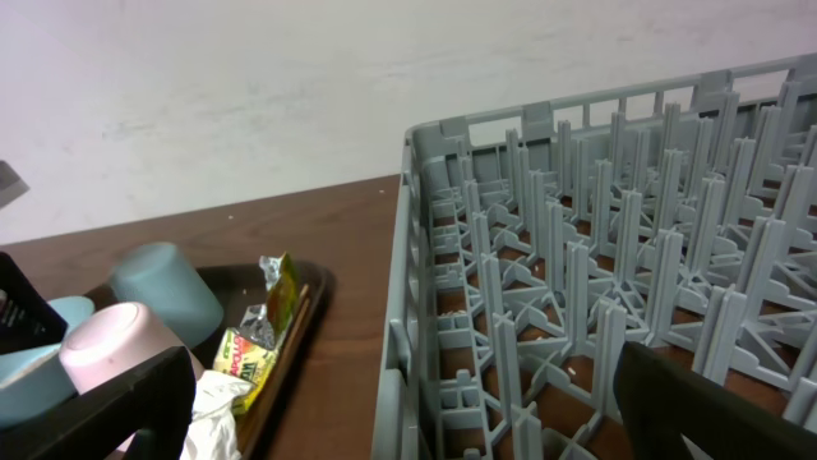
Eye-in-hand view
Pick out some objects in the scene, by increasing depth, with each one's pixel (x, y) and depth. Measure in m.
1. white crumpled tissue: [211, 435], 0.260 m
2. pink cup: [118, 337], 0.263 m
3. yellow snack wrapper: [238, 357], 0.308 m
4. blue cup: [33, 381], 0.311 m
5. blue cup: [157, 276], 0.335 m
6. gray plastic dish rack: [531, 242], 0.385 m
7. dark brown tray: [236, 288], 0.435 m

